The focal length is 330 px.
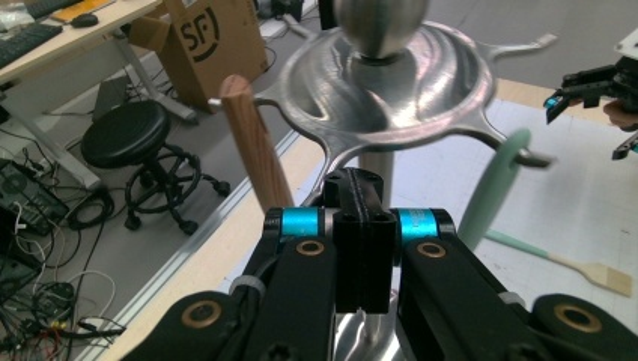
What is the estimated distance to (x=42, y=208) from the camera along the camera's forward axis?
4.458 feet

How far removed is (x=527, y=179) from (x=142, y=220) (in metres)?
1.414

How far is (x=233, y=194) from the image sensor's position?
54.19 inches

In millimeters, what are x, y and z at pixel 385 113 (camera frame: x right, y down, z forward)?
(18, -18, 90)

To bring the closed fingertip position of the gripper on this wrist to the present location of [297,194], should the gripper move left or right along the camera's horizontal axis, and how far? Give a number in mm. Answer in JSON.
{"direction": "left", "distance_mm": 50}

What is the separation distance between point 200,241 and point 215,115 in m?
0.808

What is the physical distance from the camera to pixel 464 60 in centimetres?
11.9

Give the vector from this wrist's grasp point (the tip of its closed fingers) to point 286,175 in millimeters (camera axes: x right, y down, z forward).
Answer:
(-73, -17, 515)

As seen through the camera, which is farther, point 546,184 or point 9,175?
point 9,175

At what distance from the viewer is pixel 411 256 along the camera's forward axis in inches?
2.81

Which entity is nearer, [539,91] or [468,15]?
[539,91]

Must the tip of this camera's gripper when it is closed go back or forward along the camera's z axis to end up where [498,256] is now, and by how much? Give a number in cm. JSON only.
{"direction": "forward", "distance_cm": 35.8}

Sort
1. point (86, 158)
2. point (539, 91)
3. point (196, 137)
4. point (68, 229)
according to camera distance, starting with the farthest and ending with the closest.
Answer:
point (196, 137)
point (68, 229)
point (86, 158)
point (539, 91)

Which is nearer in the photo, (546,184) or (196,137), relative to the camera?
(546,184)

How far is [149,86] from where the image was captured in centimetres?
186.0

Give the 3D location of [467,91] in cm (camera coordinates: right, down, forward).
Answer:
(5.0, -3.0, 11.1)

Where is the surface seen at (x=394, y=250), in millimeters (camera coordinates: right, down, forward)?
(20, 19, 87)

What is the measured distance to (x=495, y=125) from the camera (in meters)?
0.635

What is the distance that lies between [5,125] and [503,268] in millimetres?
2380

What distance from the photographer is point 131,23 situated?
153.2cm

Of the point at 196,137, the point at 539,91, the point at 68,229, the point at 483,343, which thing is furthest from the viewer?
the point at 196,137

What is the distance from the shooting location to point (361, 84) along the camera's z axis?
0.114m

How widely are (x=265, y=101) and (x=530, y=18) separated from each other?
250.2cm

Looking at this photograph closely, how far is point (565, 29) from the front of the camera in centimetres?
189.3

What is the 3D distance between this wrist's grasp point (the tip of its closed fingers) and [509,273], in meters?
0.445

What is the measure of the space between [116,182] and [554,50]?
239.3 cm

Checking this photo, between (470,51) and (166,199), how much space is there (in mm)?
1501
